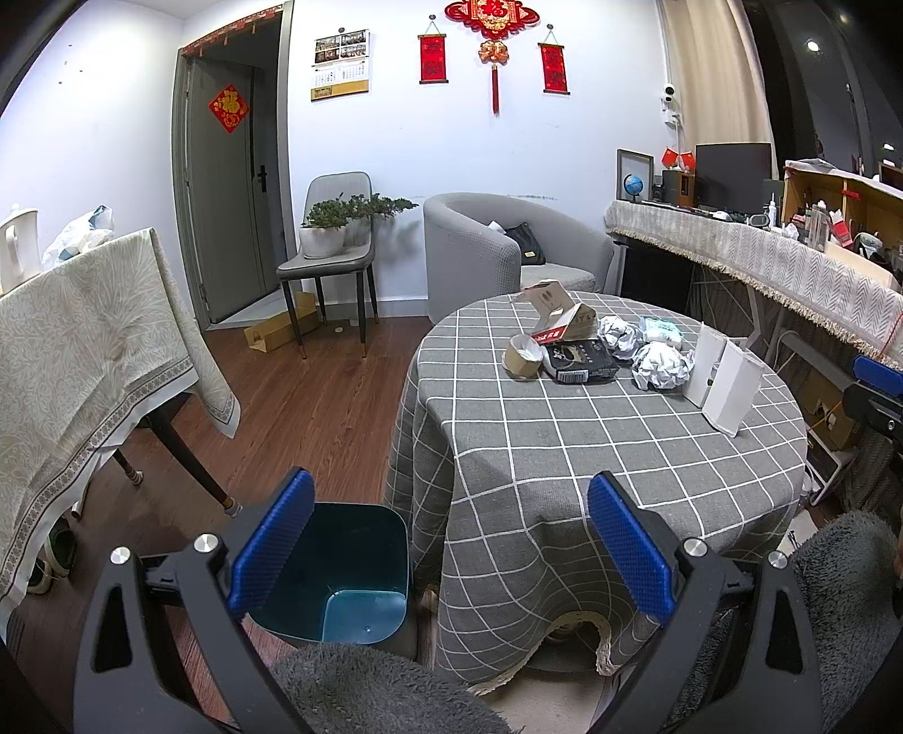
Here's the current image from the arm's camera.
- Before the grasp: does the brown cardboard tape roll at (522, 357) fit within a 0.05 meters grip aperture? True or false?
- True.
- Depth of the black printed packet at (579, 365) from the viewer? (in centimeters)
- 31.8 centimeters.
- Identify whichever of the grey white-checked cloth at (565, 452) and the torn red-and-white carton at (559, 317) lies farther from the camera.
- The torn red-and-white carton.
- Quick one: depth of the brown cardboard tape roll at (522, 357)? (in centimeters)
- 31.7 centimeters.
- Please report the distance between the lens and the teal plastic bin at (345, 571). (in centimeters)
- 58.0 centimeters.
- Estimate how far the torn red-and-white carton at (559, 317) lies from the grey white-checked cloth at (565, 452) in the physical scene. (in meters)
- 0.163 meters.
